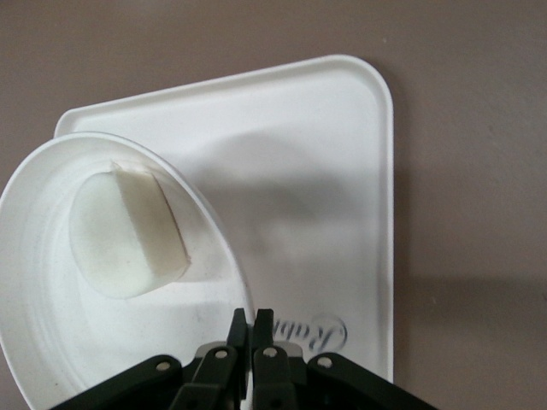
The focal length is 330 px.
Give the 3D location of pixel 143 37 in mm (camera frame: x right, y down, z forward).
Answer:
(-108, -138, 267)

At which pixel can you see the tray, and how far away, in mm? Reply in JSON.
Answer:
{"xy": [326, 154], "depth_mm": 204}

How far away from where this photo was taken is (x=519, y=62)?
0.158 metres

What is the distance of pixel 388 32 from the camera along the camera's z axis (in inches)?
7.21

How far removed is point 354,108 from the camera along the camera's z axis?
0.193m

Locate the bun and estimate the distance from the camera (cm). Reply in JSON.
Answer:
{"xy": [129, 230], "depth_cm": 17.2}

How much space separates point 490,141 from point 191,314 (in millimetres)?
187

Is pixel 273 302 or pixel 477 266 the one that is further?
pixel 273 302

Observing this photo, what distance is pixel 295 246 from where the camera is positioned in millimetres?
218

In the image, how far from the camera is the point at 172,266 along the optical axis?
17.9cm

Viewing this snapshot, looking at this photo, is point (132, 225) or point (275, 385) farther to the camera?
point (132, 225)

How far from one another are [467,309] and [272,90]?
0.174 m

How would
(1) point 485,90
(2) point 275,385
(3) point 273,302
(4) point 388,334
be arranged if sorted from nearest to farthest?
(2) point 275,385
(1) point 485,90
(4) point 388,334
(3) point 273,302

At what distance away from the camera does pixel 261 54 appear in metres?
0.220

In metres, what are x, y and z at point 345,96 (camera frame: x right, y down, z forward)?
(0.041, -0.065, 0.195)

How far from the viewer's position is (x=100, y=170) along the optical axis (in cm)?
18.8

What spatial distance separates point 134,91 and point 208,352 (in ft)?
0.782

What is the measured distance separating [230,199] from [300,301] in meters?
0.086

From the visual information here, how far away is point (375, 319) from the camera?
0.198 meters
